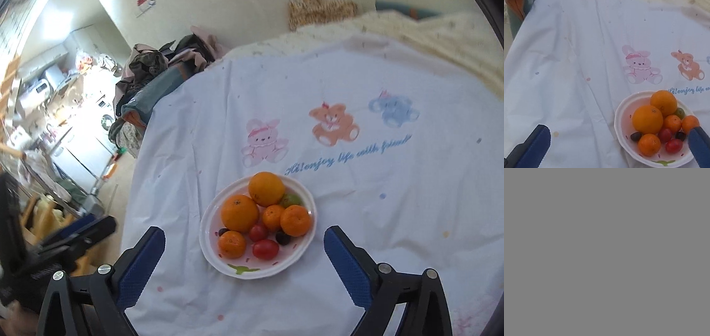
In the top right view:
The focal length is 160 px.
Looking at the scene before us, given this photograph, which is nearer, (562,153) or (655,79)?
(562,153)

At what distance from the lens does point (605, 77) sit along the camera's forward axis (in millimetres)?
414

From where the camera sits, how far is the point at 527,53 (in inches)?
15.77

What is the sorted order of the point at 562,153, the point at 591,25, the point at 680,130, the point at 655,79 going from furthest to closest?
the point at 591,25 > the point at 655,79 > the point at 680,130 > the point at 562,153

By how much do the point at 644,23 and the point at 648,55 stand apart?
21.5 centimetres

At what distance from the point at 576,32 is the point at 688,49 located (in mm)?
413

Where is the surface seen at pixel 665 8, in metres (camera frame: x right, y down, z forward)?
(0.325, -0.429, 0.815)

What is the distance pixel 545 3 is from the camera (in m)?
0.482

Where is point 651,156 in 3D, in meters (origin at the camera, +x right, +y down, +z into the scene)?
(0.084, 0.141, 0.284)

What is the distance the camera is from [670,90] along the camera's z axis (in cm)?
41.1

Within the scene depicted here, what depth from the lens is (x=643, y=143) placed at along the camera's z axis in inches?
10.98

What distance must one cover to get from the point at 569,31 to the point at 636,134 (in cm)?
38.8

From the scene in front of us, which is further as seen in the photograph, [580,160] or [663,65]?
[663,65]

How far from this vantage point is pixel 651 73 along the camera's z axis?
45.0cm

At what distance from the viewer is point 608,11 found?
0.639 metres

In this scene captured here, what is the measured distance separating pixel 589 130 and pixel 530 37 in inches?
11.97

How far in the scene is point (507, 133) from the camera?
0.878 ft

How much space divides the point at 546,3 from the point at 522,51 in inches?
8.41

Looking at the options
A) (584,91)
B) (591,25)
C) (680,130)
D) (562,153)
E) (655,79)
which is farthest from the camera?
(591,25)

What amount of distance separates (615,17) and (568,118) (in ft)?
1.567

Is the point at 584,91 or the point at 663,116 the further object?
the point at 584,91

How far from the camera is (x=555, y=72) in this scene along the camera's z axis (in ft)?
1.285

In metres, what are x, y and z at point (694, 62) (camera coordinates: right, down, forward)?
(0.299, -0.072, 0.498)
